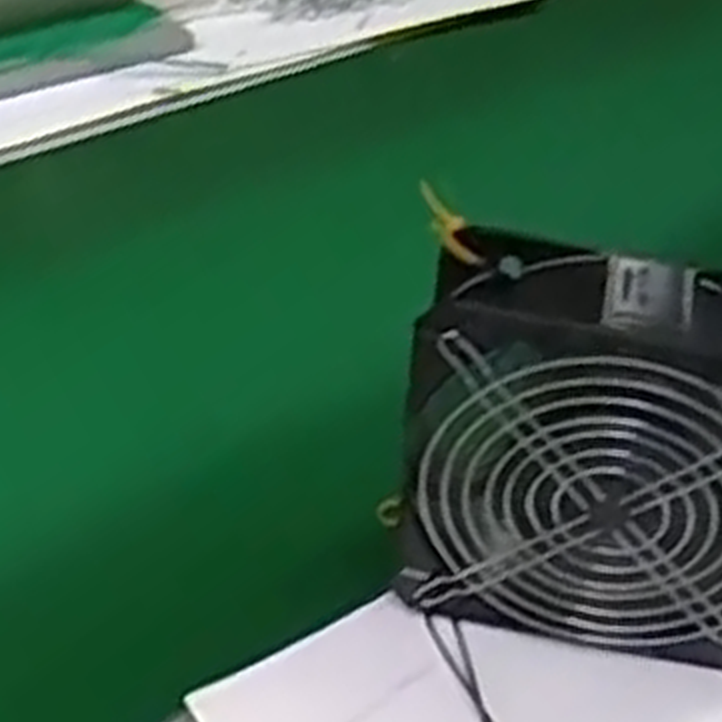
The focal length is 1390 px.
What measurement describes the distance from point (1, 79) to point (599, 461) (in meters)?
0.553

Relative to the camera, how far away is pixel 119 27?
3.059ft

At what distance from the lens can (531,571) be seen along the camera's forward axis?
520mm

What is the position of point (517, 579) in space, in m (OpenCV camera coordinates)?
(0.058, 0.081, 0.525)

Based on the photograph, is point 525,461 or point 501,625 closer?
point 525,461

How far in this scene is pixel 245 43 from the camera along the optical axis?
3.109 feet

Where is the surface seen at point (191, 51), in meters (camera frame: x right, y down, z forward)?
(-0.114, -0.208, 0.934)

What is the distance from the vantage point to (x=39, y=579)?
3.747 feet

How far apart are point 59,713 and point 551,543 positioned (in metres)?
0.723

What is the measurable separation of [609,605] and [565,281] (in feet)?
0.405

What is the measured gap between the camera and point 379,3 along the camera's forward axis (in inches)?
39.30

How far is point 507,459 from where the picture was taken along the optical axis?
0.489 meters

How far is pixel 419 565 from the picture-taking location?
1.758 feet

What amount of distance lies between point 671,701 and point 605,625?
3.6cm

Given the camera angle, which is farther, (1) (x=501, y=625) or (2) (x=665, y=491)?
(1) (x=501, y=625)

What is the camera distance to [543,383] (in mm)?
464

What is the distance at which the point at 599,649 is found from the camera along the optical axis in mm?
529

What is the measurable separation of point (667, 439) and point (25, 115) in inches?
20.89

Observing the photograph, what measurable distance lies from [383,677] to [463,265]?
15.5cm

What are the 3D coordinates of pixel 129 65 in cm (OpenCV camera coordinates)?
(-15.2, -19.4, 91.3)
